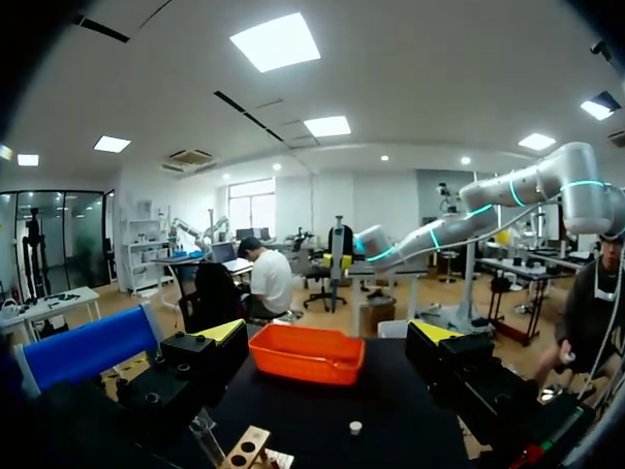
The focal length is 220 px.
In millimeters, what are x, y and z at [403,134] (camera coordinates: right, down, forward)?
(1465, -1659, 3122)

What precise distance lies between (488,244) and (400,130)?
11.042ft

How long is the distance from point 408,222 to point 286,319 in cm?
377.7

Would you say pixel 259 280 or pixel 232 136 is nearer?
pixel 259 280

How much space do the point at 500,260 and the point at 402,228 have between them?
10.471 ft

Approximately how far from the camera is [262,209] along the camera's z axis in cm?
581.5

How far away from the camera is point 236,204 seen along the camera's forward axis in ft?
19.734

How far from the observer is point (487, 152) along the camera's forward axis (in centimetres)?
294.1

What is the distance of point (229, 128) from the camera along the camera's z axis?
2.792 metres

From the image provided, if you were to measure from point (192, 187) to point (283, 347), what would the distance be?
572.8 centimetres

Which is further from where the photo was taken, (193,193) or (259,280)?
(193,193)

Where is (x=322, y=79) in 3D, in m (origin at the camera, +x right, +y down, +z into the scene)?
(0.078, -1.576, 1.813)

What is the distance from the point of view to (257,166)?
14.993 ft

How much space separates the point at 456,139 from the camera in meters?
2.934

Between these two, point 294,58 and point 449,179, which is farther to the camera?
point 449,179

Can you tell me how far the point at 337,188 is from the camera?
5275mm

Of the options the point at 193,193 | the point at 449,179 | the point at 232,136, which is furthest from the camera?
the point at 193,193

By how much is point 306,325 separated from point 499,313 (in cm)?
257.1

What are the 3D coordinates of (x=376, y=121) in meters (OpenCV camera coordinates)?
(0.892, -1.635, 2.755)

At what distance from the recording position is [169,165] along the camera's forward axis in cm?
373.9

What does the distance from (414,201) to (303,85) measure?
401.9 cm

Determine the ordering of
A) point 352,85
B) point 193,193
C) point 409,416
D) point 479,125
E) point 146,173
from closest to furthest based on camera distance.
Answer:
point 409,416 → point 352,85 → point 479,125 → point 146,173 → point 193,193

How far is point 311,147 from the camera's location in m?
3.782
